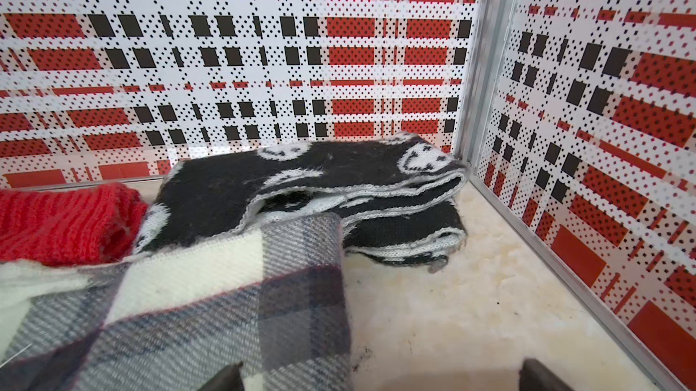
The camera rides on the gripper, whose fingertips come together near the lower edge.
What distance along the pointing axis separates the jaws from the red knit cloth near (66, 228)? approximately 15.5 centimeters
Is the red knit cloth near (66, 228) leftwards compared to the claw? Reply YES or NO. YES
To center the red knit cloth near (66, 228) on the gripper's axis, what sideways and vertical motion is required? 27.5 centimeters left; 2.3 centimeters down
